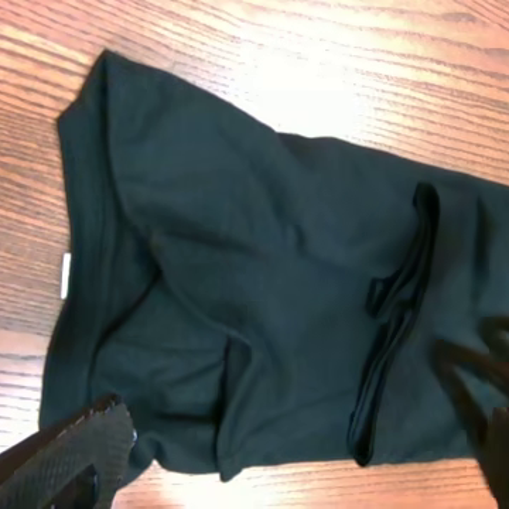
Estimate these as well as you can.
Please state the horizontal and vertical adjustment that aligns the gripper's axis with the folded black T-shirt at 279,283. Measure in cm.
2.0 to the left; 7.9 down
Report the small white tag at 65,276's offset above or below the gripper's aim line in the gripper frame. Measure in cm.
5.6 down
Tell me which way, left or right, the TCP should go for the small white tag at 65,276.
left
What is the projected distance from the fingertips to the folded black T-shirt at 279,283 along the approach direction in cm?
19.5
